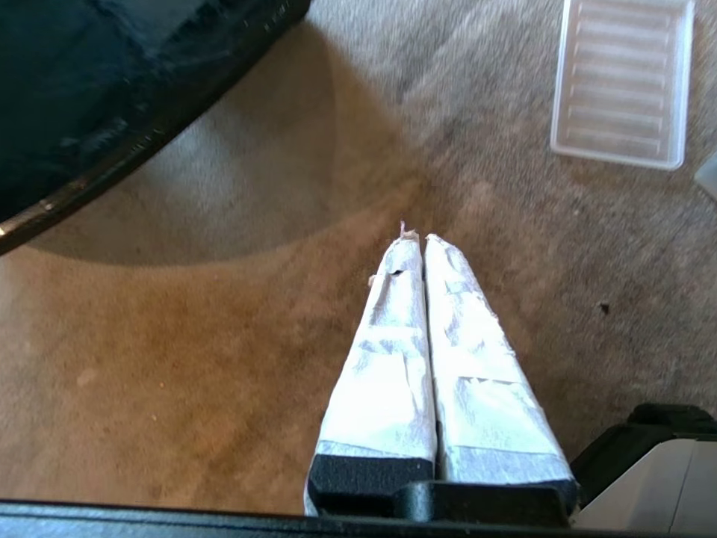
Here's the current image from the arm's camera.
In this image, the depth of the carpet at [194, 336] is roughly 0.68 m.
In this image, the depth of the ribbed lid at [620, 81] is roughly 0.69 m.
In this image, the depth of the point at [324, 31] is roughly 0.73 m.
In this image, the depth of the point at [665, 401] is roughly 0.63 m.
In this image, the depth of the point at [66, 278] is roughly 0.70 m.
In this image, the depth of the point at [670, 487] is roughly 0.38 m.
